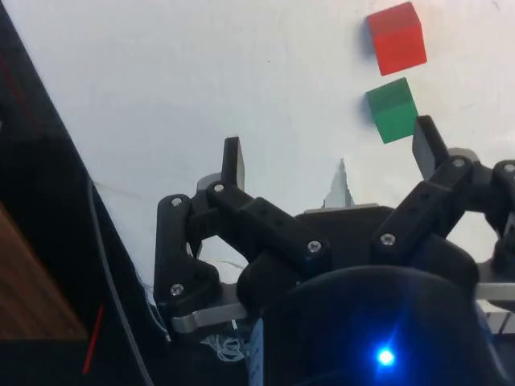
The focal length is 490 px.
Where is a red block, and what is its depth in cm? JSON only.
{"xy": [396, 27], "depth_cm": 49.9}
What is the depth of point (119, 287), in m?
1.232
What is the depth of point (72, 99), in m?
0.628
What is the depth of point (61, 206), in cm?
129.4
